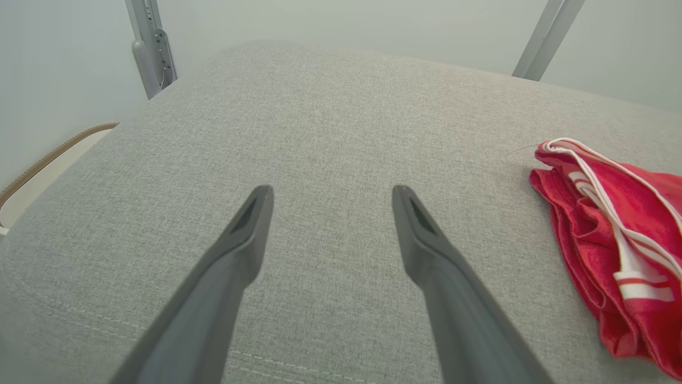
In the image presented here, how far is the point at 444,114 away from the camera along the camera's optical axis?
1.092 feet

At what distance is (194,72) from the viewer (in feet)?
1.287

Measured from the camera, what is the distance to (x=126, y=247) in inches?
7.65

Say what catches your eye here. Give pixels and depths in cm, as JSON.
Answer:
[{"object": "jersey", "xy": [628, 243], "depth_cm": 19.5}]

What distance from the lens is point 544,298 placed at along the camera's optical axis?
0.673 feet

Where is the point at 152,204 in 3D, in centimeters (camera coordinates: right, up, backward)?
(-14.2, -0.9, -21.5)

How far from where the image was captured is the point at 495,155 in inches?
11.42

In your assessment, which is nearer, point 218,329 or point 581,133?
point 218,329

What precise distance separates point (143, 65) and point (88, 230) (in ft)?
2.359

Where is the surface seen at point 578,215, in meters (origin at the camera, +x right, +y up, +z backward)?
(0.173, -0.017, -0.223)

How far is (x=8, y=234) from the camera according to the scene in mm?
203

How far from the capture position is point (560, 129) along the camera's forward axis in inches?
13.40

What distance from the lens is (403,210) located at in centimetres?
9.4

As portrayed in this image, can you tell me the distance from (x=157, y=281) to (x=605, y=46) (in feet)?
3.195

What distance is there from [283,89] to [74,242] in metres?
0.245

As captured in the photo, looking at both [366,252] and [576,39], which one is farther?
[576,39]

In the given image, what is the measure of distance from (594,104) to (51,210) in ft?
2.053

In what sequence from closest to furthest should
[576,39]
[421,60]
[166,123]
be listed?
1. [166,123]
2. [421,60]
3. [576,39]
